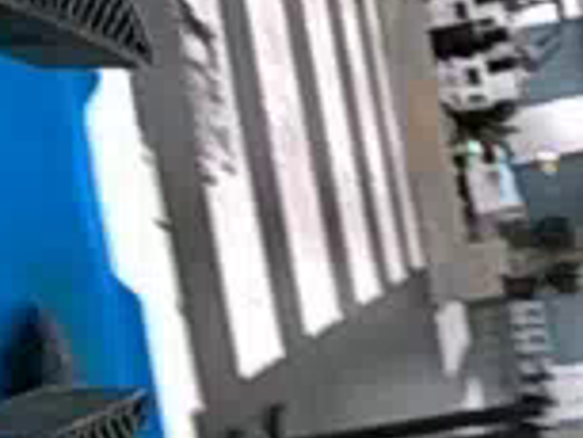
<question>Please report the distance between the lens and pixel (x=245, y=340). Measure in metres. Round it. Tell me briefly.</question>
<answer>The camera is 2.6 m from pixel (x=245, y=340).</answer>
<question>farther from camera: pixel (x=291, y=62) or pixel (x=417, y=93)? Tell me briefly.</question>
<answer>Pixel (x=417, y=93) is further away.</answer>
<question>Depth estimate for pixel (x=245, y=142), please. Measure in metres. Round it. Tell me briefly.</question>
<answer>Roughly 3.0 m from the viewpoint.</answer>
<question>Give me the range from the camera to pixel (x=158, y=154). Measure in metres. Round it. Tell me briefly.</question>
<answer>The depth is 2.3 m.</answer>
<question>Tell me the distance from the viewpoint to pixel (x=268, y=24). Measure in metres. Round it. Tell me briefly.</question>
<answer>Roughly 3.6 m.</answer>
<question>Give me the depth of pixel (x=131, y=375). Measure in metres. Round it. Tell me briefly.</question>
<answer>Around 0.3 m.</answer>
